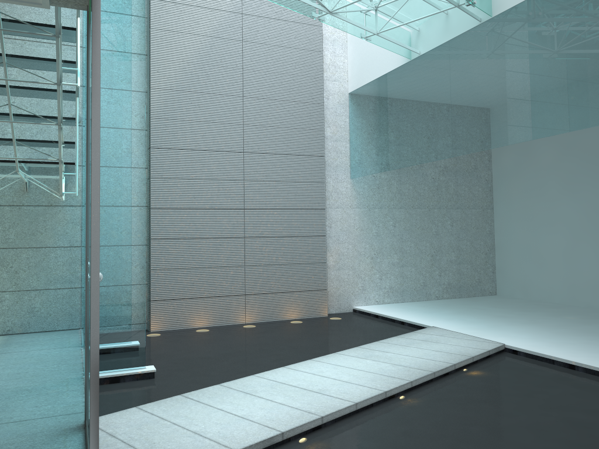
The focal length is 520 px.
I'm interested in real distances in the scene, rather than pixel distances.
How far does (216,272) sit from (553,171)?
4279 millimetres

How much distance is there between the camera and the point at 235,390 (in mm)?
2999

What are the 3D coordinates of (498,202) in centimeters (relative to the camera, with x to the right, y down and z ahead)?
(278, -6, 724)

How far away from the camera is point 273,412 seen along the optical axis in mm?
2612

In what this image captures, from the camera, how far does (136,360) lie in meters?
3.51

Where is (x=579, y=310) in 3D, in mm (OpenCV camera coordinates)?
(3101, 1155, 5744)

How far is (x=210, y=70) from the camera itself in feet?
18.3

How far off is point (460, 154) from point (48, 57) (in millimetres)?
4064

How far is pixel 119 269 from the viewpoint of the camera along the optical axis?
11.5 ft

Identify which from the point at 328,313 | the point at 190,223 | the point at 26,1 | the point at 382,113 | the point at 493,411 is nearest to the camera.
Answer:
the point at 26,1

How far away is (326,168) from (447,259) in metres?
2.14

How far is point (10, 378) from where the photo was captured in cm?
334

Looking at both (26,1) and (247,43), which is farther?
(247,43)

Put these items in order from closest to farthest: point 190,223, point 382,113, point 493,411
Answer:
point 493,411
point 190,223
point 382,113

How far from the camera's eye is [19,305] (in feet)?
16.1

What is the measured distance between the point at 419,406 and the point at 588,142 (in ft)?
14.8

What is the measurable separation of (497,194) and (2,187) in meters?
6.06

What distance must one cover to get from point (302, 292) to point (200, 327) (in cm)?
119

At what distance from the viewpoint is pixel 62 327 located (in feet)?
16.5

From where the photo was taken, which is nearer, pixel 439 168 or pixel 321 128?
pixel 321 128

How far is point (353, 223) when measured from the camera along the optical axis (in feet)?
21.0

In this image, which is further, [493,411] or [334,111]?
[334,111]

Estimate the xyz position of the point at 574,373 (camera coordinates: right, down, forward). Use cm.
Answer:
(182, 111, 344)
